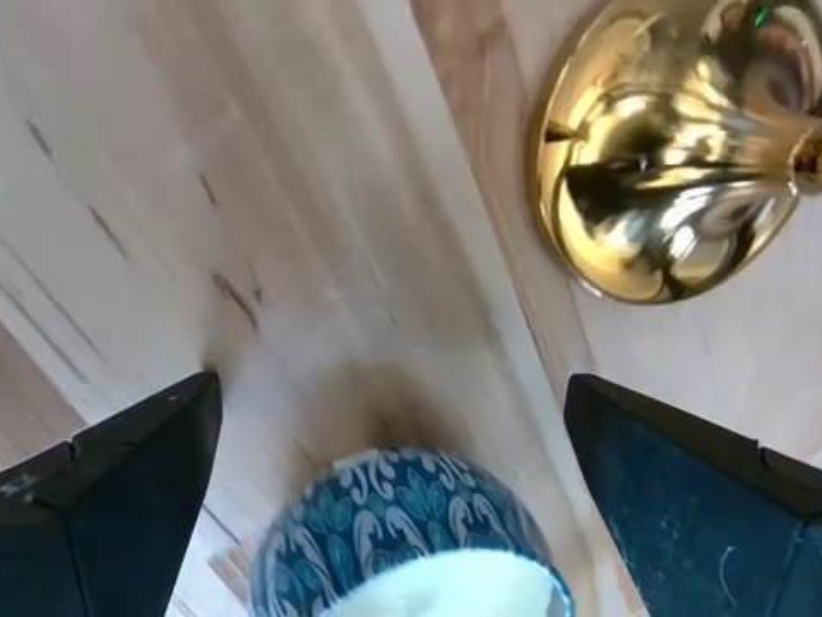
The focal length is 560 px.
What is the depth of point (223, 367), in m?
0.107
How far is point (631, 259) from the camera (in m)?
0.110
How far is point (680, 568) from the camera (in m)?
0.076
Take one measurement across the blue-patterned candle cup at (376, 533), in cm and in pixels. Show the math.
Real span ≈ 5.2 cm
Edges: (269, 533), (538, 533)
Apparent span = 538 − 269 = 269 px
